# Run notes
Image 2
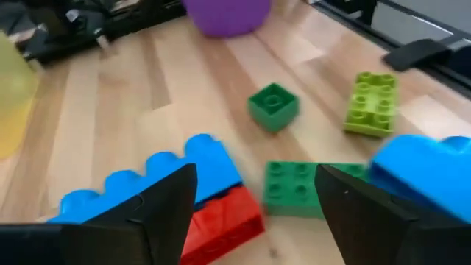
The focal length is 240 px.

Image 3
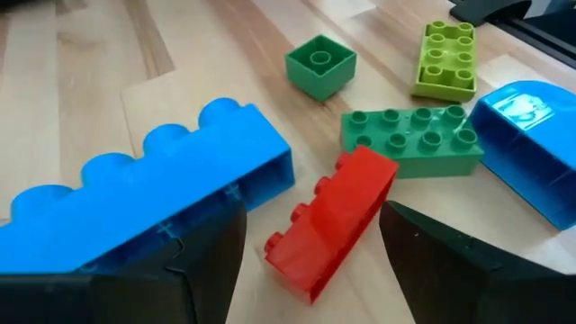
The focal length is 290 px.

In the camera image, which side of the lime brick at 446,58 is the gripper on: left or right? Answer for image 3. Left
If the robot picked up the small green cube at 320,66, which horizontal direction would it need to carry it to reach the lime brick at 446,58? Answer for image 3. Right
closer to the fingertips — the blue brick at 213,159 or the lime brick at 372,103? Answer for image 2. The blue brick
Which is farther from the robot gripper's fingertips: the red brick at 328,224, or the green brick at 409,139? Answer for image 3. The green brick
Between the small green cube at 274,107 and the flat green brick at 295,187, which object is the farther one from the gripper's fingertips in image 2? The small green cube
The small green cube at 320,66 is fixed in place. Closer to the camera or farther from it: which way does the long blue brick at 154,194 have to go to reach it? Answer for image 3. Farther
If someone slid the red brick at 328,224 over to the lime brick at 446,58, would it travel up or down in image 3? Up
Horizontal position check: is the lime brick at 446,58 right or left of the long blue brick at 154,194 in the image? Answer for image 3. Right
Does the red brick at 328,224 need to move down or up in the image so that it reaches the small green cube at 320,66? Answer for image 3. Up
